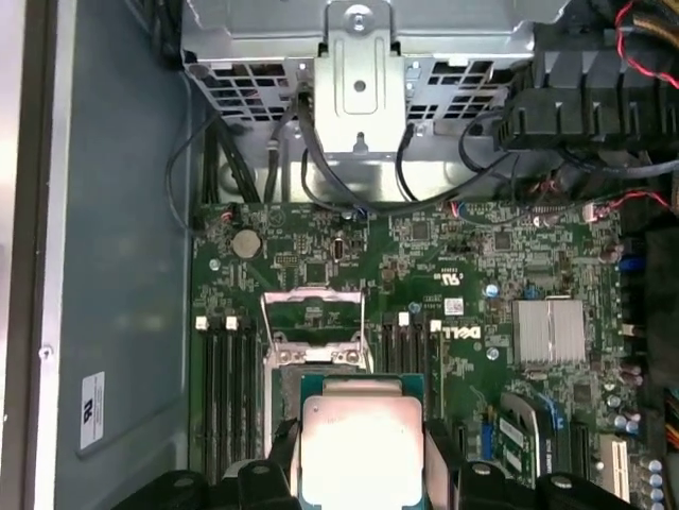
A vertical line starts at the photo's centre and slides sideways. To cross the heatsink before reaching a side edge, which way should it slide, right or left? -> right
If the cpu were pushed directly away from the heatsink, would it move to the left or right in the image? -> left
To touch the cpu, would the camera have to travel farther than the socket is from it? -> no
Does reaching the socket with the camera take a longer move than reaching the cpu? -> yes
